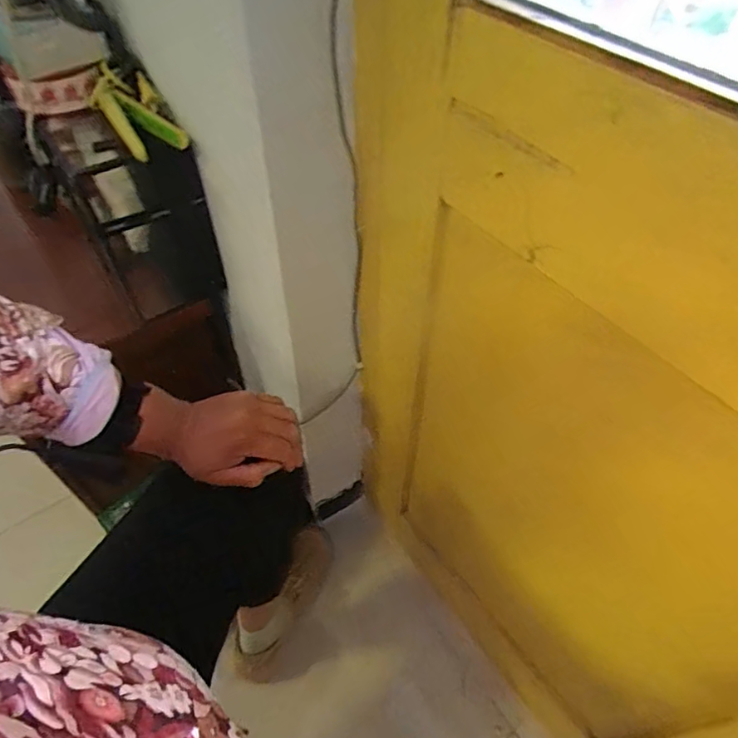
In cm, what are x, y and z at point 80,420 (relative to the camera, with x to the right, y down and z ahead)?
(-23.8, 4.3, 44.4)

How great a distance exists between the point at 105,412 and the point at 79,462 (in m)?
0.077

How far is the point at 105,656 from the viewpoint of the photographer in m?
0.301

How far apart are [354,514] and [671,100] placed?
34.98 inches

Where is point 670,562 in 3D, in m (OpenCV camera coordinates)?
(0.277, 0.178, 0.496)

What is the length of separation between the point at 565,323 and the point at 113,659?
392 mm

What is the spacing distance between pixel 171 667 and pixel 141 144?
538 millimetres

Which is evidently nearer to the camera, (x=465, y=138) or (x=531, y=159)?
(x=531, y=159)

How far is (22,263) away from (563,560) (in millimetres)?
1245

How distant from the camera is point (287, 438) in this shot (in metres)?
0.543

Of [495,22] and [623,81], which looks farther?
[495,22]

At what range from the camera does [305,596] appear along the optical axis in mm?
886

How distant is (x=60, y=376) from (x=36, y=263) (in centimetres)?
95.8

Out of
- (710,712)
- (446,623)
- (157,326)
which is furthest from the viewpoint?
(446,623)

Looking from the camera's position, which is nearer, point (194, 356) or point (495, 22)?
point (495, 22)

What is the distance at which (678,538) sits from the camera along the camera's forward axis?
47.5cm

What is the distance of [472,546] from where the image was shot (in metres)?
0.787

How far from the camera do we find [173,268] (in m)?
0.906

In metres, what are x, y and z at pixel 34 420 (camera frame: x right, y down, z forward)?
(-0.262, 0.040, 0.424)

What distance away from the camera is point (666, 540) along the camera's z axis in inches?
19.43

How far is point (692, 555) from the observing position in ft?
1.519

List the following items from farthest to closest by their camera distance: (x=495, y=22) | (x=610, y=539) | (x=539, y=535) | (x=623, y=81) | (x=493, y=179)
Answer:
(x=539, y=535) > (x=610, y=539) > (x=493, y=179) > (x=495, y=22) > (x=623, y=81)

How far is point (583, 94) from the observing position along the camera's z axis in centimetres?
30.6
